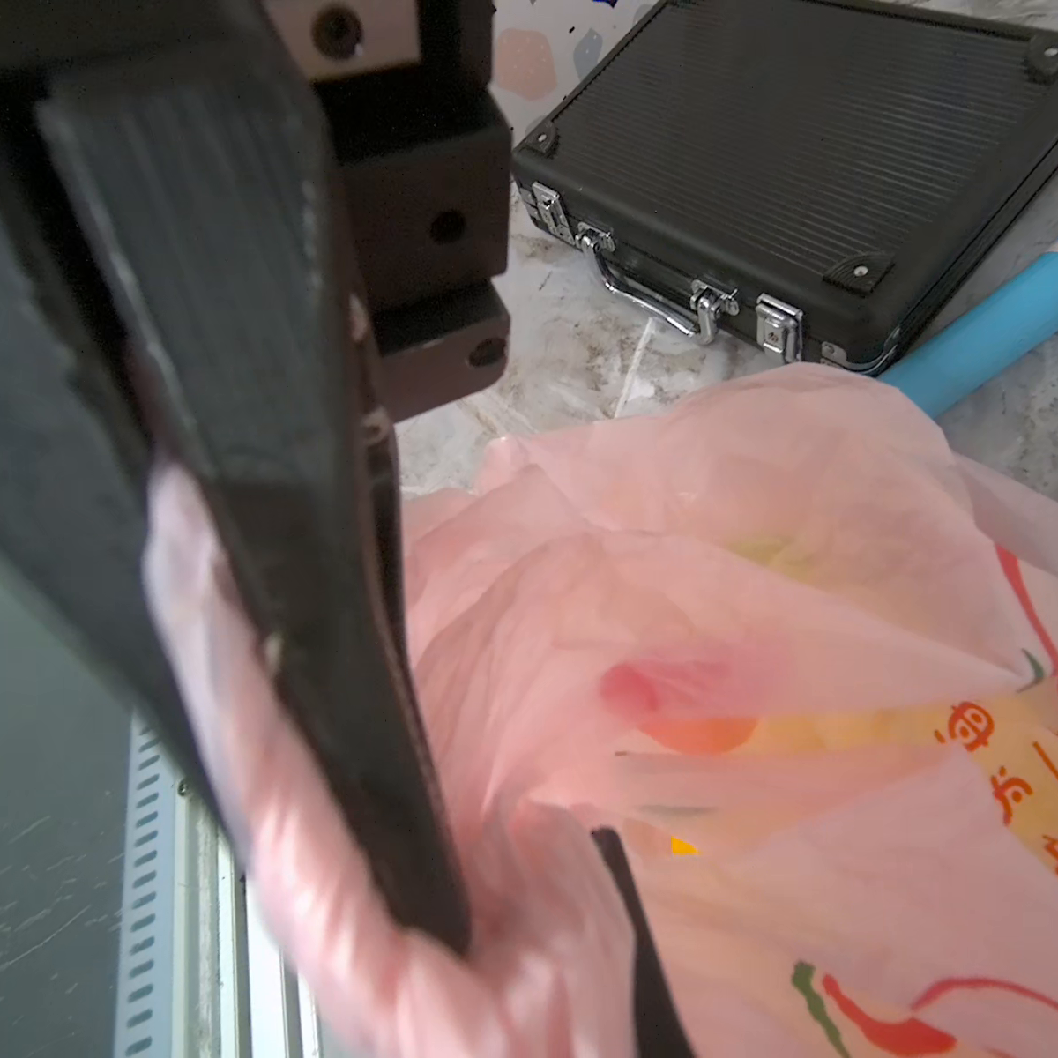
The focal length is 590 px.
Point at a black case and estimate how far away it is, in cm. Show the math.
Pixel: (803, 156)
Edges: (532, 129), (1019, 211)
Size in the image = sqrt((1019 - 532)**2 + (211 - 129)**2) = 494 px
Physical size ~ 30.7 cm
Depth = focal length * physical size / size in the image = 590 * 30.7 / 494 = 36.7 cm
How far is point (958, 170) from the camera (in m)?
0.300
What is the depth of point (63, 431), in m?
0.047
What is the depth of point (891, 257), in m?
0.289
